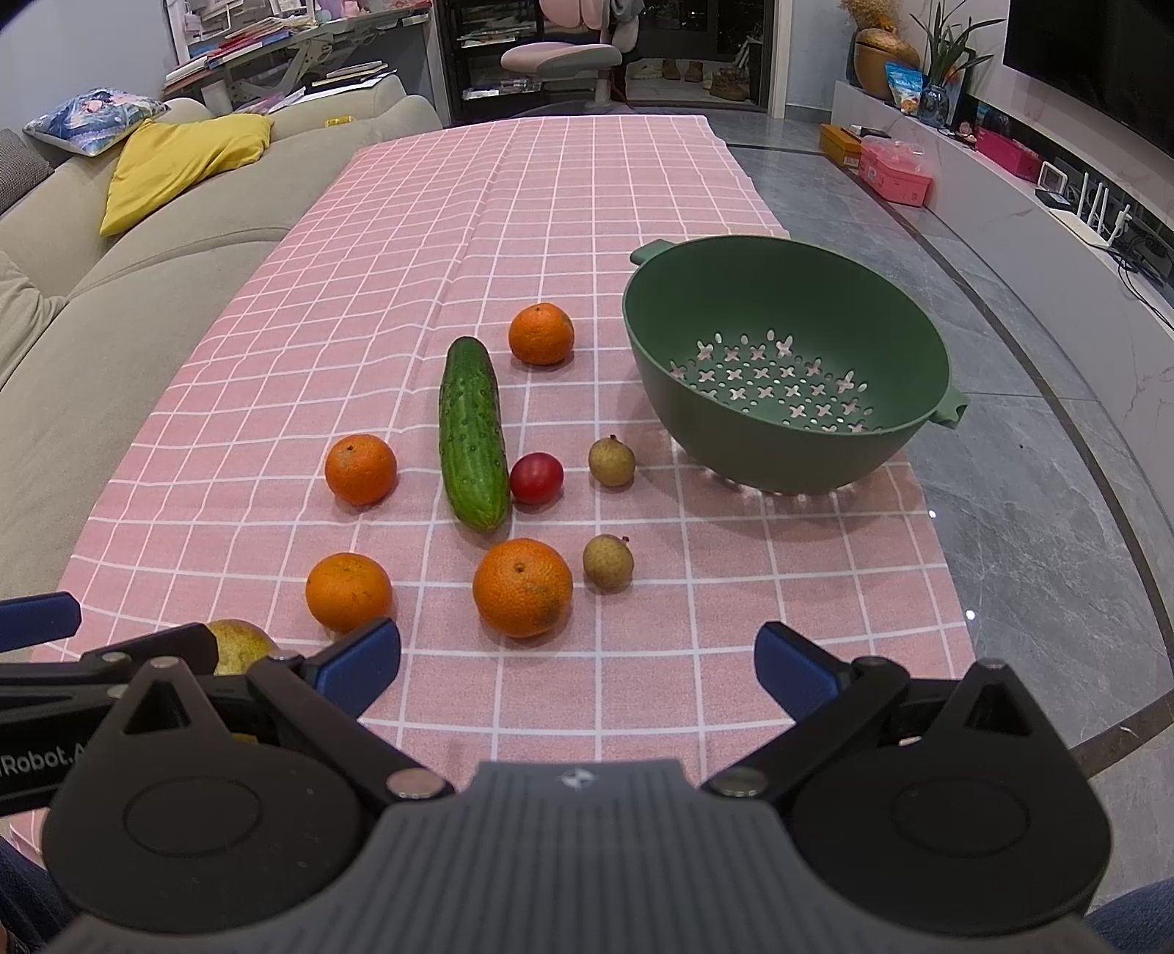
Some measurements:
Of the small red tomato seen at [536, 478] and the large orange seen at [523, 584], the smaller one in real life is the small red tomato.
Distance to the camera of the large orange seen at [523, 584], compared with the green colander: closer.
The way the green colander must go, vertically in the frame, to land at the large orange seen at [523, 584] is down.
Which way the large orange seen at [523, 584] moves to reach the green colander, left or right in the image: right.
